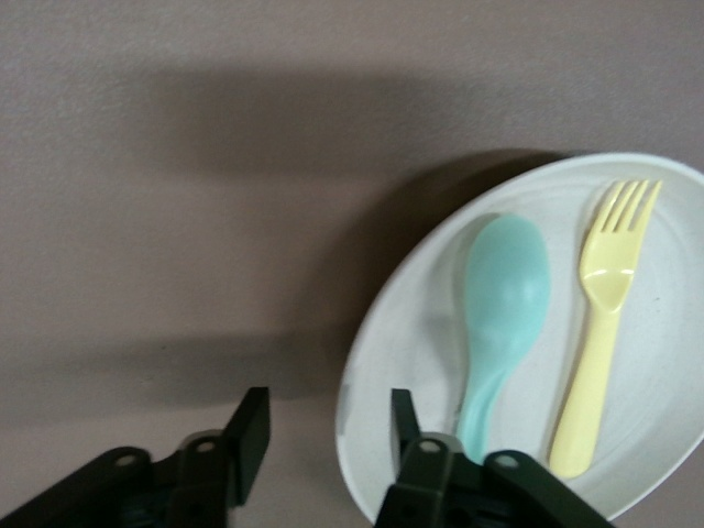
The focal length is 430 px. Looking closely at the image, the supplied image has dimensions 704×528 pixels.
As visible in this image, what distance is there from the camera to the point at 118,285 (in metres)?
0.140

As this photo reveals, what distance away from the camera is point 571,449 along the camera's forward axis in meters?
0.215

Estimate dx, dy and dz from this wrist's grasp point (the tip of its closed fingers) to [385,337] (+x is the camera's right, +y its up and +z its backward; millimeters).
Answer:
(22, 35, -5)

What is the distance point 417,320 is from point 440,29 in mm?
105

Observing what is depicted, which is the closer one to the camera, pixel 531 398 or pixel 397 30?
pixel 397 30

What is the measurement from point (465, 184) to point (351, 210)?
4.5 centimetres

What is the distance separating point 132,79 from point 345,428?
0.464 feet

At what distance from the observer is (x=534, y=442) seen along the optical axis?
21.6 cm

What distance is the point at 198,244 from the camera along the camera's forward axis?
14.3cm

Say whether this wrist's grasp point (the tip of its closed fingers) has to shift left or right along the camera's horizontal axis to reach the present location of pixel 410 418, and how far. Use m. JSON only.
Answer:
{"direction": "right", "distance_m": 0.028}

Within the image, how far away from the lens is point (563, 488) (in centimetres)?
9.8

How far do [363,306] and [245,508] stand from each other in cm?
10.6

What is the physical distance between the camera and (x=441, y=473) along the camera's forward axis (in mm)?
103

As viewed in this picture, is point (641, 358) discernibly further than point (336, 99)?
Yes

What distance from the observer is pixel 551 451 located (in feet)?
0.723

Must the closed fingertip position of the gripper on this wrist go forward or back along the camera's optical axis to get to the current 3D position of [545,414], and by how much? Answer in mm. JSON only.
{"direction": "forward", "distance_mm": 46}

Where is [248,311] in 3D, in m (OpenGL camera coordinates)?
(-0.039, -0.016, -0.155)

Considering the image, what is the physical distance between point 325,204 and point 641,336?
0.568 feet

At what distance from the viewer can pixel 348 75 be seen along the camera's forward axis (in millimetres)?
136

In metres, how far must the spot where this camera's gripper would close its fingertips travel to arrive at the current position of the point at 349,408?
0.011

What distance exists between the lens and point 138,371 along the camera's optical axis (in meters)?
0.152

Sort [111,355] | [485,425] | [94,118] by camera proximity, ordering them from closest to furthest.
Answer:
[94,118] < [111,355] < [485,425]

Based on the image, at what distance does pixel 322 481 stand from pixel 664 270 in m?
0.186

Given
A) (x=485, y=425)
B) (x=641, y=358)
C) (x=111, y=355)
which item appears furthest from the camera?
(x=641, y=358)

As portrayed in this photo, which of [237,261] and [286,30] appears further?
[237,261]

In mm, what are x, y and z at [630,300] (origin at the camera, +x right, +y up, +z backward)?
(130, -15, -199)

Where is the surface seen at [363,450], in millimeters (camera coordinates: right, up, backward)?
(3, -77, -181)
